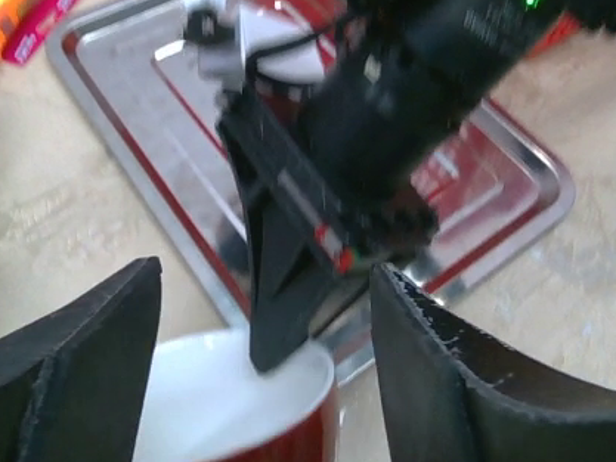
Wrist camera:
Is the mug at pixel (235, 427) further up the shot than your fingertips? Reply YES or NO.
NO
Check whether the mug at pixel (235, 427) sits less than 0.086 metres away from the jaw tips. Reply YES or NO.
NO
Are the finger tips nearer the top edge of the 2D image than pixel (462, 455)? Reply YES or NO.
YES
